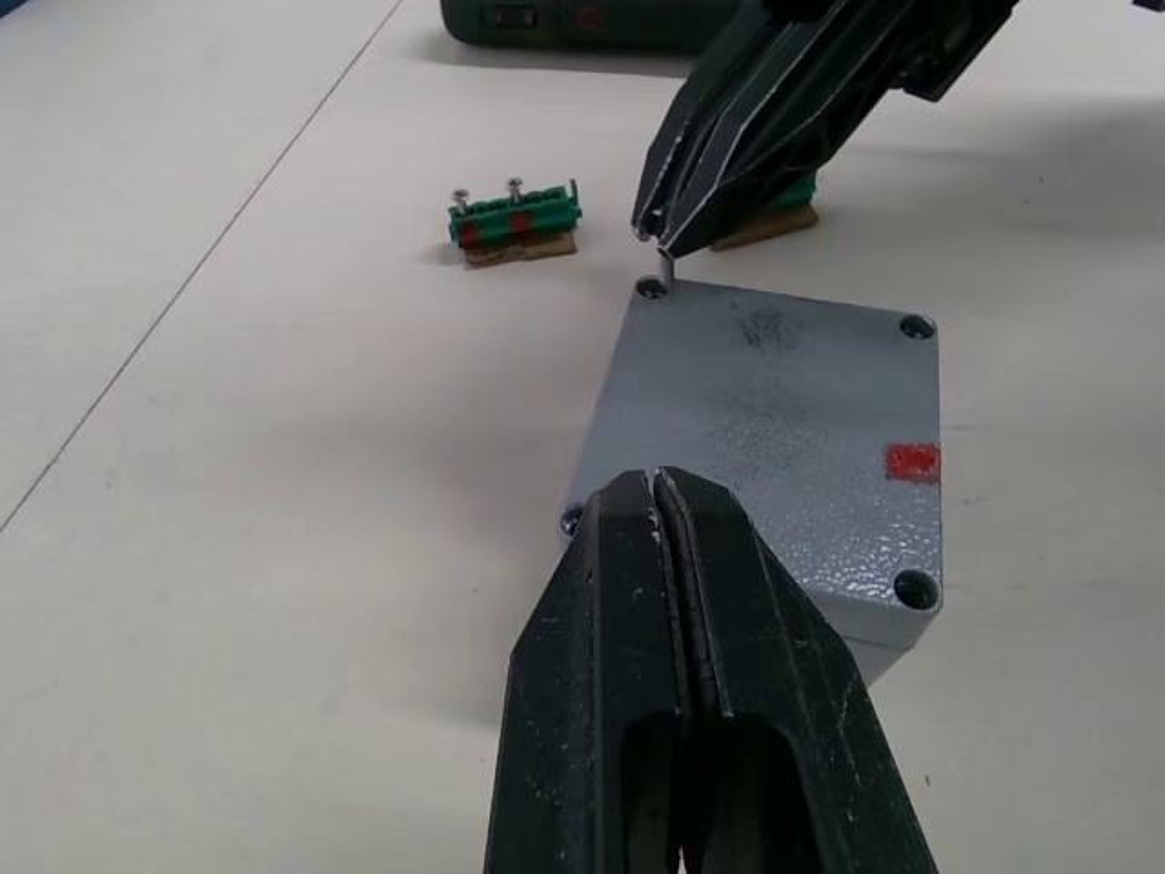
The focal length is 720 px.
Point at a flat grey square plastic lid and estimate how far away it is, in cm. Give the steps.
Location: (783, 428)
Opposite edges: (597, 401), (940, 513)
Size in the image = sqrt((940 - 597)**2 + (513 - 401)**2) = 361 px
Real size ~ 6.6 cm
Depth = focal length * real size / size in the image = 720 * 6.6 / 361 = 13.2 cm
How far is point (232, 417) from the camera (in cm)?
22.3
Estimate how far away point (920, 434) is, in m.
0.136
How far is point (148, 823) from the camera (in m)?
0.155
